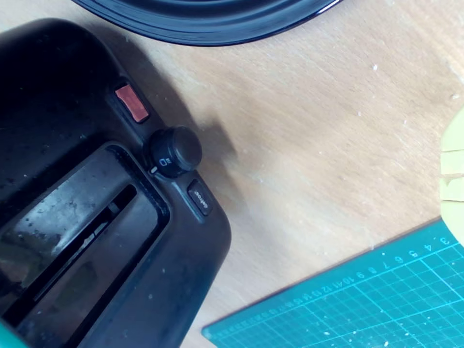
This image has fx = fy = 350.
I need the width of the round black knob. Give it in inches. Return JSON.
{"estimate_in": 1.5}

